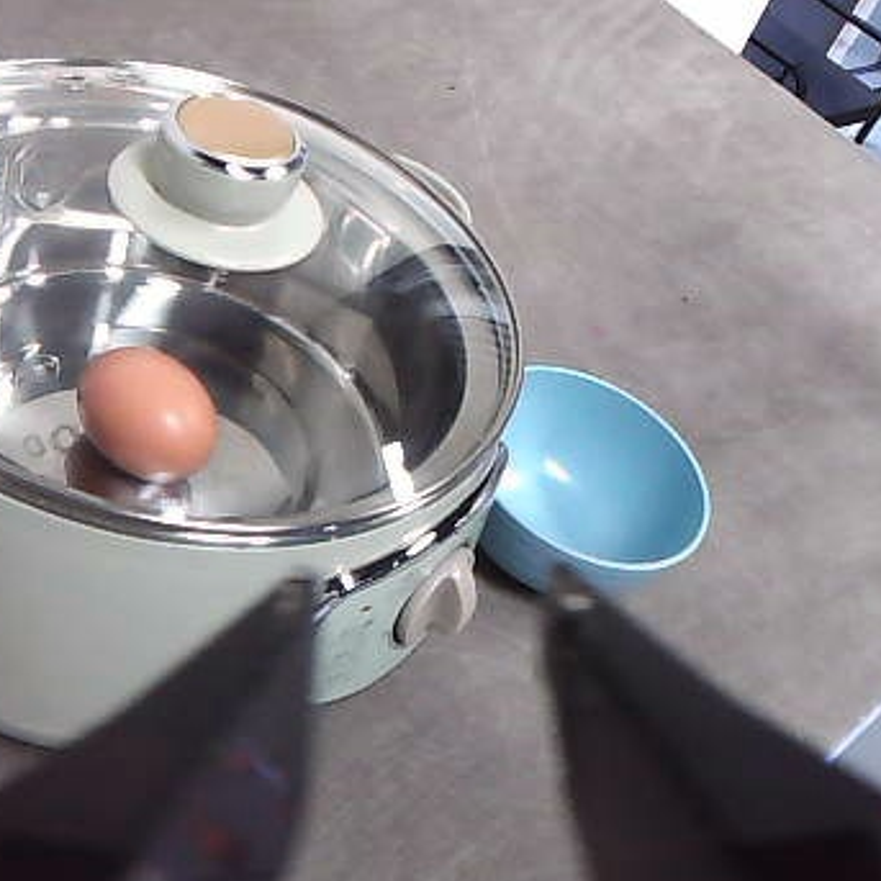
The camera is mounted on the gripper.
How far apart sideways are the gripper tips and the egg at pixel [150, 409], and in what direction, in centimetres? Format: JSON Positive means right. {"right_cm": -10.2}
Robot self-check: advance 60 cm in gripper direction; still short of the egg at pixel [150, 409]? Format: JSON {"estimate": false}
